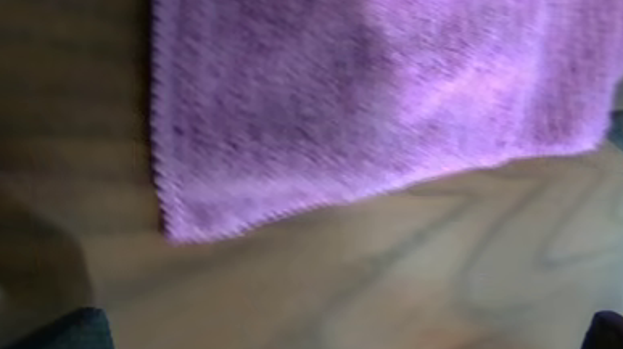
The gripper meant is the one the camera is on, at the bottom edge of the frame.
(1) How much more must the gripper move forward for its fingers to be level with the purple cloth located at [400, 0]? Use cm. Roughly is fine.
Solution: 8 centimetres
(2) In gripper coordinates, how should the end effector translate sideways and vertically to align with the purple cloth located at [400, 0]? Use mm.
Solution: 17 millimetres right, then 45 millimetres up
